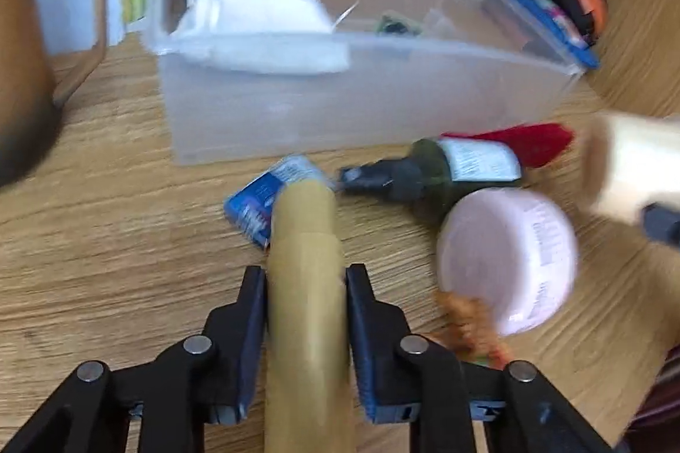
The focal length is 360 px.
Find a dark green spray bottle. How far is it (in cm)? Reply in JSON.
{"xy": [443, 170], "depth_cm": 15.2}
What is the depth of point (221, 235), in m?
0.154
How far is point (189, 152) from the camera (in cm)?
16.3
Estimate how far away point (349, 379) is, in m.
0.095
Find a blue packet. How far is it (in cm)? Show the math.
Location: (261, 199)
Edges: (240, 230), (308, 159)
Span in pixels = sqrt((308 - 240)^2 + (230 - 159)^2) = 98 px
Real span ≈ 4.7 cm
Depth = focal length * real span / span in pixels = 360 * 4.7 / 98 = 17.3 cm
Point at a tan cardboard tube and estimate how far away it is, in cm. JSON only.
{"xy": [308, 334], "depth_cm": 9.4}
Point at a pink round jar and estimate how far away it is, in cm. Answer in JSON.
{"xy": [508, 258], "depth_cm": 11.2}
